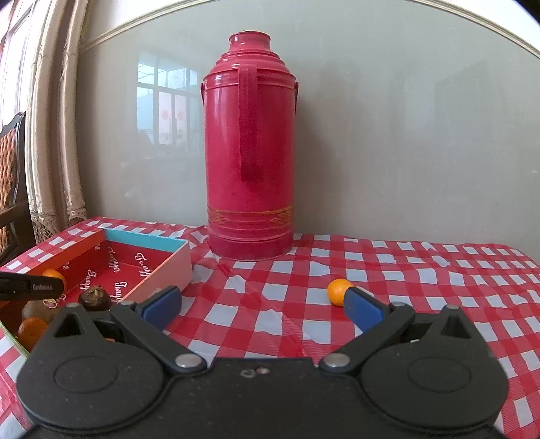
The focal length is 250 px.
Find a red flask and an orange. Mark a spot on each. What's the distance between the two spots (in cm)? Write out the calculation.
Red flask: at (250, 90), depth ≈ 26.7 cm
Orange: at (336, 288), depth ≈ 26.6 cm
Gap in the image plane ≈ 25.0 cm
Depth gap = 26.7 - 26.6 = 0.1 cm
Total distance = √(gap in the image plane² + depth gap²) = √(25.0² + 0.1²) = 25.0 cm
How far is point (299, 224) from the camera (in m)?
0.498
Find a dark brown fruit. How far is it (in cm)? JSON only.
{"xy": [94, 299], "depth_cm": 23.1}
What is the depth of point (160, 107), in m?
0.487
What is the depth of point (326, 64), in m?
0.386
